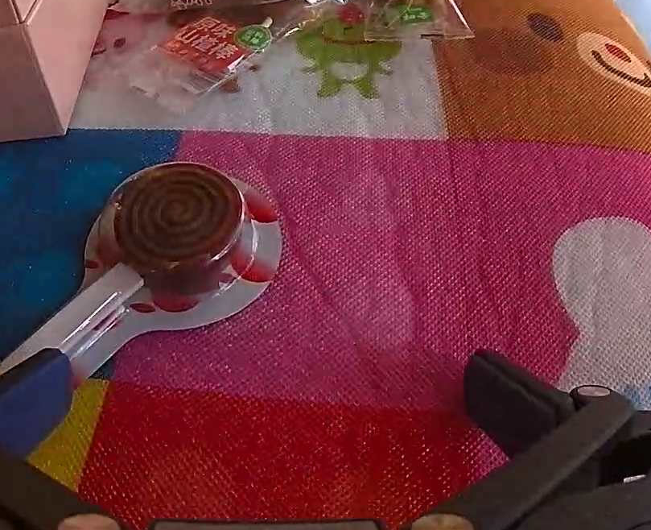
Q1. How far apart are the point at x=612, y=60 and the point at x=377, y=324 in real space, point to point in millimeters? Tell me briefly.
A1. Best guess: 183 mm.

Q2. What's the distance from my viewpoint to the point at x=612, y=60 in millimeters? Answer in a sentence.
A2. Its depth is about 248 mm.

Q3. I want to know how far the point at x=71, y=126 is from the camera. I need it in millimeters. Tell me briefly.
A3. Maybe 213 mm.

